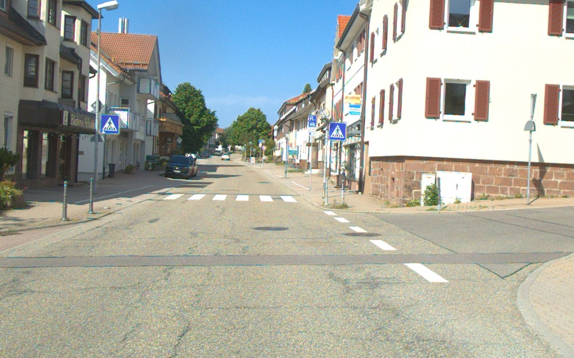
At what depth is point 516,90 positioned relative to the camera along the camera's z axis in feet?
73.4

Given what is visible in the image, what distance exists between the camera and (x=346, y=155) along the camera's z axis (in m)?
42.4

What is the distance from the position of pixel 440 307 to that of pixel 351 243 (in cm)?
535

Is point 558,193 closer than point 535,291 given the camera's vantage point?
No

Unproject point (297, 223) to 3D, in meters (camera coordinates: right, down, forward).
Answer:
(0.27, 1.06, 16.66)

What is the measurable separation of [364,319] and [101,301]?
2856 mm

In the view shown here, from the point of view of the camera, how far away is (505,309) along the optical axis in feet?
22.9

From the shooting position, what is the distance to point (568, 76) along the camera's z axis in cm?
2240

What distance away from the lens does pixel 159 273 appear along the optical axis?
29.4 feet

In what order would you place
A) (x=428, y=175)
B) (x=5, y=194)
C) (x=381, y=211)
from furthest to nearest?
(x=428, y=175), (x=381, y=211), (x=5, y=194)

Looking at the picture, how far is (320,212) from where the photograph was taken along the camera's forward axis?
810 inches

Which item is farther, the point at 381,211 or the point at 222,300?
the point at 381,211

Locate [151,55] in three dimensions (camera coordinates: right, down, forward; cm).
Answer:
(-1016, -885, 5030)

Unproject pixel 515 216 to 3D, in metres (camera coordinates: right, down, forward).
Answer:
(5.93, 0.93, 17.35)

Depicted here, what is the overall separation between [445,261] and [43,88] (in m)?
23.6

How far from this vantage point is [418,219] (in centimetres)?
1740

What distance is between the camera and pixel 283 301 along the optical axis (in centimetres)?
729

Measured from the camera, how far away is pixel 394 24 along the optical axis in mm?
25205

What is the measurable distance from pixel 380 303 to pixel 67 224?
36.2 ft

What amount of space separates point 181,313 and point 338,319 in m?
1.56

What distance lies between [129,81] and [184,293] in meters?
42.0

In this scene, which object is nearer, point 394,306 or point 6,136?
point 394,306

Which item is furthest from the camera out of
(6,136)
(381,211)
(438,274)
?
(6,136)
